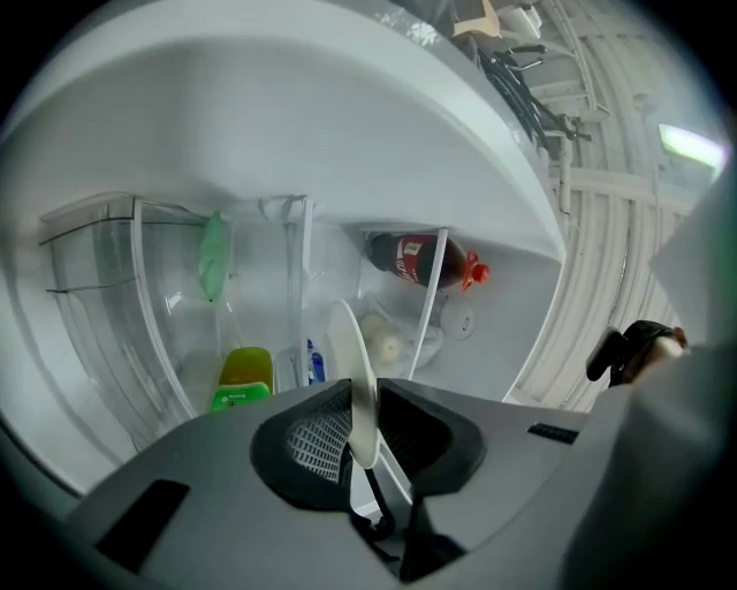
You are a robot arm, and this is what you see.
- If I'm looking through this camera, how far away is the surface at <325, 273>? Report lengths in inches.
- 18 in.
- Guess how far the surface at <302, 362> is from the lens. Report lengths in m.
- 0.20 m.
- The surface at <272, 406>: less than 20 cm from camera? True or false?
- True.
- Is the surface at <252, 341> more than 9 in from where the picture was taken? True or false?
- True.
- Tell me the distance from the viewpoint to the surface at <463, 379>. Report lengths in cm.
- 42 cm.
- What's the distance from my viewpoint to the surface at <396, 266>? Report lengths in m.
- 0.37 m.
